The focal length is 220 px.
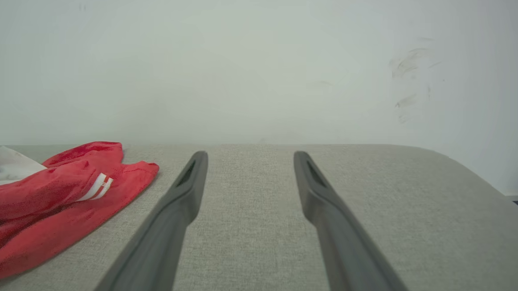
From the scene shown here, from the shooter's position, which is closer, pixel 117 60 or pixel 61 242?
pixel 61 242

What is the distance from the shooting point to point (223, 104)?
550 millimetres

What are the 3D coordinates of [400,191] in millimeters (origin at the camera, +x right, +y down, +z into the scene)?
(181, 59, 283)

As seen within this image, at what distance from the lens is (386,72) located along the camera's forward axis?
51.7 cm

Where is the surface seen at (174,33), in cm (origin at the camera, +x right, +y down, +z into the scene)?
(-18.7, -24.9, 46.9)

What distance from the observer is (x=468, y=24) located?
46.9cm

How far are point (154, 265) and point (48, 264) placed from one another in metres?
0.21

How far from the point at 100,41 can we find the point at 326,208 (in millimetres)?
614

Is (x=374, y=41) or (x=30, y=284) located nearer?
(x=30, y=284)

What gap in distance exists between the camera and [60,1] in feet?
1.42

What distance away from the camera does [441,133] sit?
0.59 m

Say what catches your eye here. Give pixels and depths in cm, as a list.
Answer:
- pale wall (250, 55): 49.4 cm

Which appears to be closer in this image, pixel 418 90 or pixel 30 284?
pixel 30 284

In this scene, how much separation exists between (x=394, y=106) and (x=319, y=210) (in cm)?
58.6

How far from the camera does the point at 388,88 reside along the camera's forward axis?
53.4cm

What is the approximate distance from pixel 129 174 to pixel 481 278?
382mm

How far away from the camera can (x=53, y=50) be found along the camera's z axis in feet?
1.58

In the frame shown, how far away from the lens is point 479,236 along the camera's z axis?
222 mm
